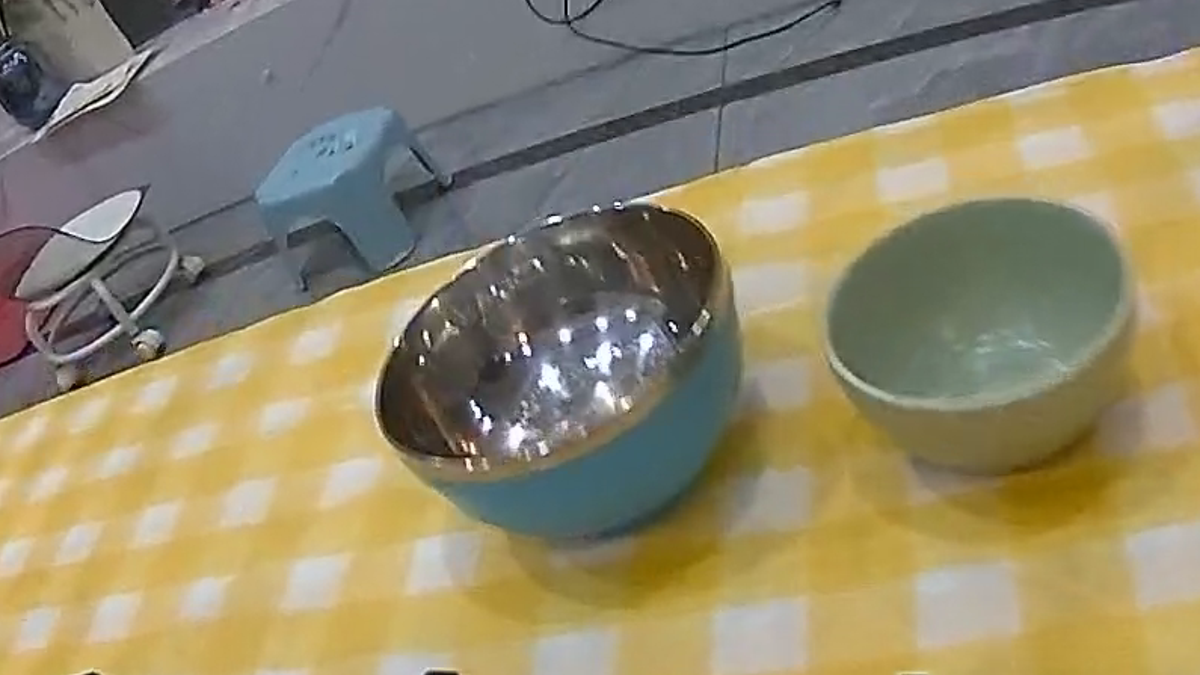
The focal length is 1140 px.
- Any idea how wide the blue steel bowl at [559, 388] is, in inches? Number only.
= 4.5
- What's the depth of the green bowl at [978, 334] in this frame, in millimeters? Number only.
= 362
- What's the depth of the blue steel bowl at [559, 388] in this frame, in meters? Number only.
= 0.384
